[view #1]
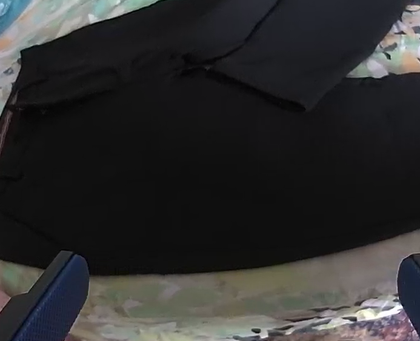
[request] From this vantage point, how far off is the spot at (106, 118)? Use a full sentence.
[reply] The spot at (106, 118) is at a depth of 16.2 inches.
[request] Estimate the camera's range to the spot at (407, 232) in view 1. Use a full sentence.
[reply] The estimated depth of the spot at (407, 232) in view 1 from the camera is 11.2 inches.
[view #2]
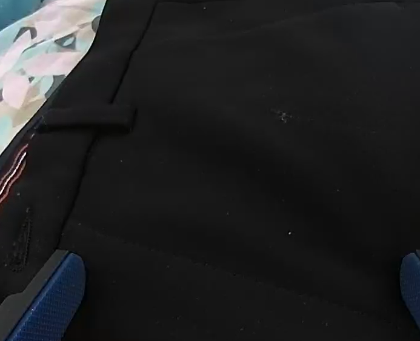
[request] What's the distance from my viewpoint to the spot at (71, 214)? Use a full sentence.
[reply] In camera coordinates, the spot at (71, 214) has a depth of 4.9 inches.
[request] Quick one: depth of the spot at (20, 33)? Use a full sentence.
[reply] The spot at (20, 33) sits 10.5 inches from the camera.
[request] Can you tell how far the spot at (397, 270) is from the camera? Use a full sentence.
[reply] Relative to the camera, the spot at (397, 270) sits at a depth of 3.9 inches.
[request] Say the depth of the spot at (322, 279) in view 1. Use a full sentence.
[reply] By my estimate, the spot at (322, 279) in view 1 is 11.5 inches from the camera.
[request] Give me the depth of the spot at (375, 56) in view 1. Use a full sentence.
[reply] Looking through the camera, the spot at (375, 56) in view 1 is about 16.1 inches away.
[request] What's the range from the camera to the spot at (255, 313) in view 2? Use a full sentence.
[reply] The depth of the spot at (255, 313) in view 2 is 3.7 inches.
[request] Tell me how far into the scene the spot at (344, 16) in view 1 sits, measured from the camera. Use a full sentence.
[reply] The depth of the spot at (344, 16) in view 1 is 16.8 inches.
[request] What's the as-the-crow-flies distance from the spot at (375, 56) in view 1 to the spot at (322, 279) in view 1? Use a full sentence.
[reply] A string stretched from the spot at (375, 56) in view 1 to the spot at (322, 279) in view 1 would measure 11.1 inches.
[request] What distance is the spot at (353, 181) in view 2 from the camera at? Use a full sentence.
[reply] The spot at (353, 181) in view 2 sits 4.2 inches from the camera.
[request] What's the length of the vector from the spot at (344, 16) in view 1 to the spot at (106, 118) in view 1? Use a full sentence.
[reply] A straight line from the spot at (344, 16) in view 1 to the spot at (106, 118) in view 1 would be 12.6 inches long.
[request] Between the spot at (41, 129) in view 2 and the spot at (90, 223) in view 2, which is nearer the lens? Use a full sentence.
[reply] Between the spot at (41, 129) in view 2 and the spot at (90, 223) in view 2, the nearer to the camera turns out to be the spot at (90, 223) in view 2.
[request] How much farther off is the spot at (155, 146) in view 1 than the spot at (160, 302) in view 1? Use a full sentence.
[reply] Subtracting the depth of the spot at (160, 302) in view 1 from that of the spot at (155, 146) in view 1 gives 2.6 inches.
